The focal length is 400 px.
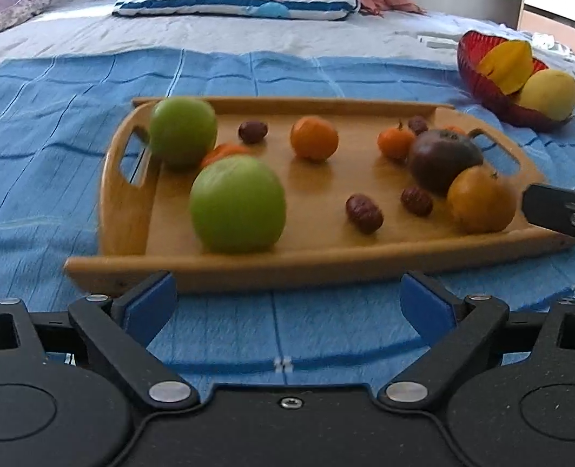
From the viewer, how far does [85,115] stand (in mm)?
366

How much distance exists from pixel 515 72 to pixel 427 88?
0.146 metres

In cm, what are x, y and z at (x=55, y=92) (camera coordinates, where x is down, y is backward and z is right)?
(-16.5, -42.1, -29.1)

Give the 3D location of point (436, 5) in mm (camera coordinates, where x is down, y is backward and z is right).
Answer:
(-996, -1504, 671)

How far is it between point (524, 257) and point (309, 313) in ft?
0.567

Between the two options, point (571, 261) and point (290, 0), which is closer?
point (571, 261)

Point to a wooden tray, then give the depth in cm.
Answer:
(130, 209), 25.3 cm

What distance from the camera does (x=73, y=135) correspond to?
1.110 ft

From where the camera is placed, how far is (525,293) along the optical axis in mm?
241

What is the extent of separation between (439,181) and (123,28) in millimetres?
849

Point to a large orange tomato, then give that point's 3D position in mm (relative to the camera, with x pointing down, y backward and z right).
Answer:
(481, 198), at (-21, -259, 135)

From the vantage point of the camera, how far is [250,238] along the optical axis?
23.0cm

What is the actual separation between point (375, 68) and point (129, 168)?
1.415ft

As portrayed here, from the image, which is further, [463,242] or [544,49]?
[544,49]

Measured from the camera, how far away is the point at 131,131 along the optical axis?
31.5 cm

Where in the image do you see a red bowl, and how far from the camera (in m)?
(470, 51), 0.546 m

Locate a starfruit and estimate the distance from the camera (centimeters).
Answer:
(507, 64), 50.2 centimeters

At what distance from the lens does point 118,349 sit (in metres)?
0.075

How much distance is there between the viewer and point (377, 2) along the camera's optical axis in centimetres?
128.4

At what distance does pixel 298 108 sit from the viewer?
421 mm

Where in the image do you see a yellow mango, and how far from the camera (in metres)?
(549,95), 0.455 metres

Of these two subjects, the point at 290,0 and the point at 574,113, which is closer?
the point at 574,113

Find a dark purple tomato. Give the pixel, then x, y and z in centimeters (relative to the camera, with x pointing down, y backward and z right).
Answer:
[444, 159], at (-5.6, -29.7, 12.4)
